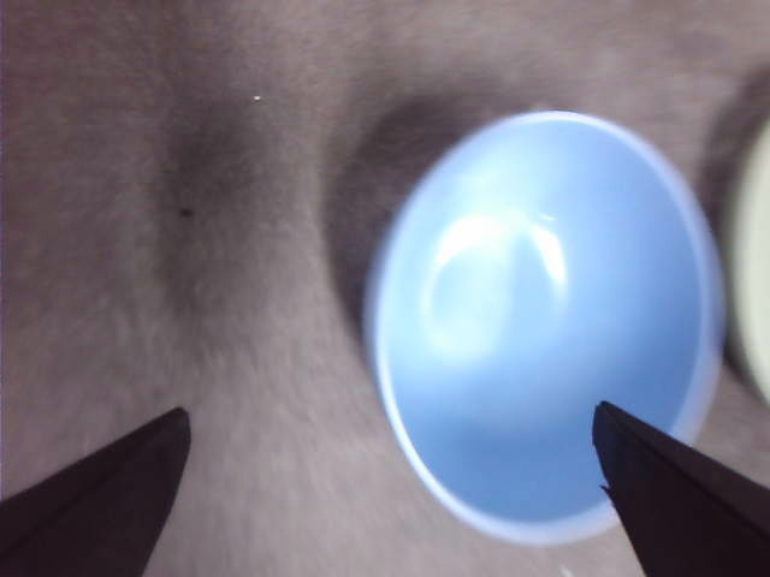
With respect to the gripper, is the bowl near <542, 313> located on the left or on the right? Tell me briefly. Pretty sure it's right.
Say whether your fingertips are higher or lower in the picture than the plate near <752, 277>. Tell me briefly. The fingertips are lower in the picture.
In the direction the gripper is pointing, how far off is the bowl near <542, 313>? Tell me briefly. Estimated 4.5 inches.
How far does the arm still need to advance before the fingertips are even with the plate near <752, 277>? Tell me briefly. 6.1 inches along the approach axis.
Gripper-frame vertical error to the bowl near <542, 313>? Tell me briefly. Go 0.9 inches down.
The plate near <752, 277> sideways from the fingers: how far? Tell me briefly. Something like 7.0 inches right.
